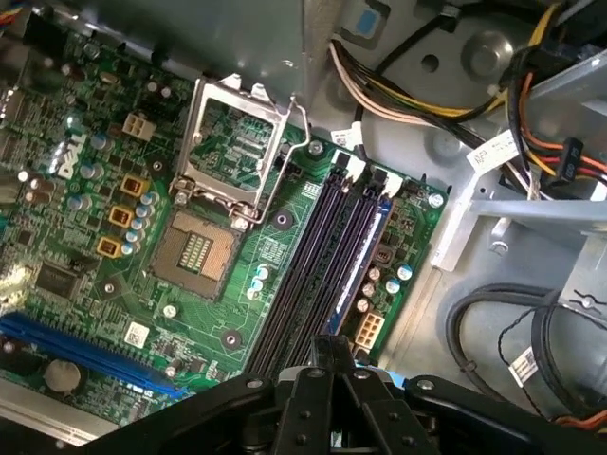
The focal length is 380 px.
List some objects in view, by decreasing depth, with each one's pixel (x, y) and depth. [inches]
1. green computer motherboard: [158, 301]; 8.4 in
2. black cable: [533, 297]; 8.2 in
3. black cable: [550, 300]; 7.9 in
4. multicolored wire bundle: [375, 93]; 7.8 in
5. black cable: [545, 362]; 7.6 in
6. black cable: [552, 26]; 6.7 in
7. black cable: [518, 64]; 6.0 in

